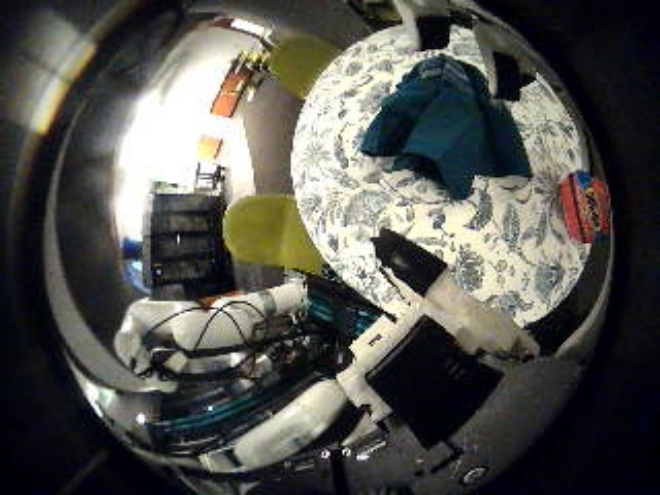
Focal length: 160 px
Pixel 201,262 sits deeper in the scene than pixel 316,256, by 1.8m.
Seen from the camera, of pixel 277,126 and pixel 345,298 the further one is pixel 277,126.
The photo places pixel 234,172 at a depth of 2.9m.
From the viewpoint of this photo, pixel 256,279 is 2.4m away.
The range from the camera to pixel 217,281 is 3.1m.
